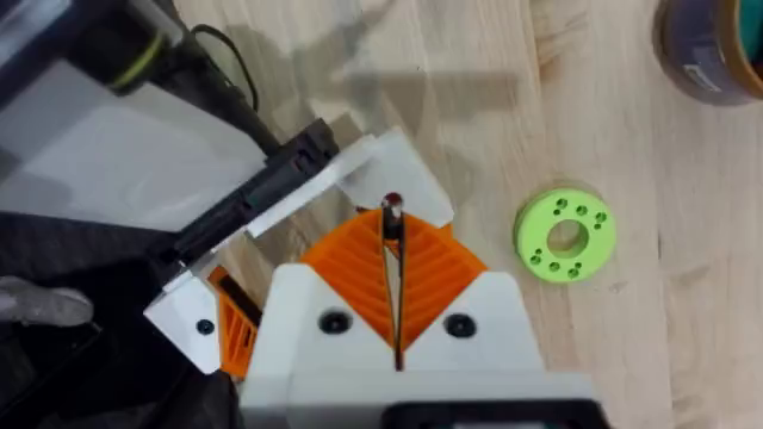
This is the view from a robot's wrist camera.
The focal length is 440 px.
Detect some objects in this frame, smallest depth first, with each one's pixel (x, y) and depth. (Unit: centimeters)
blue brown ceramic mug: [715, 47], 29.3 cm
green plastic disc: [595, 241], 39.6 cm

